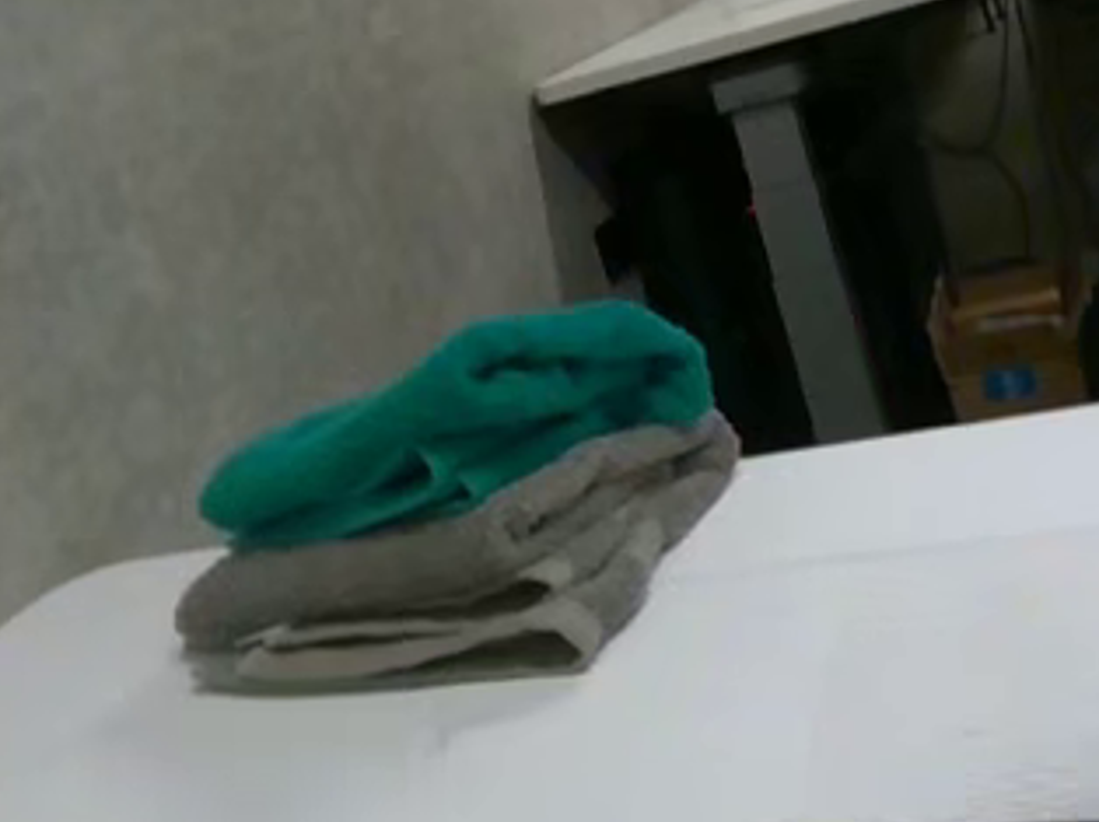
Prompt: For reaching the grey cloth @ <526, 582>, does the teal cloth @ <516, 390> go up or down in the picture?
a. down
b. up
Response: a

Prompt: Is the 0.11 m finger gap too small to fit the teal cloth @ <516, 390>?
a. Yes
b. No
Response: b

